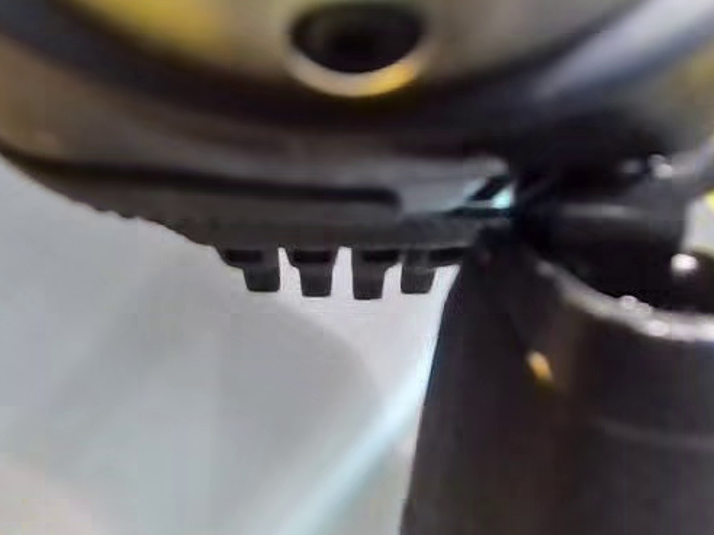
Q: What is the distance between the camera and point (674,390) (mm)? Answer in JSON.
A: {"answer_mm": 45}
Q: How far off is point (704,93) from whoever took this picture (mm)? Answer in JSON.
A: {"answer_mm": 44}
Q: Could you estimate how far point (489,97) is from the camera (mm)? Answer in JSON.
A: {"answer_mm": 41}
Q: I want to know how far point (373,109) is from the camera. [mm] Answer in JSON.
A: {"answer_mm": 41}
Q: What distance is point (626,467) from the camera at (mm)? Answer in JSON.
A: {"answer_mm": 48}
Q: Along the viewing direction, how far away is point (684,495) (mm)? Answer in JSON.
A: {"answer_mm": 48}
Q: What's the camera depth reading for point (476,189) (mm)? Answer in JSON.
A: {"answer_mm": 49}
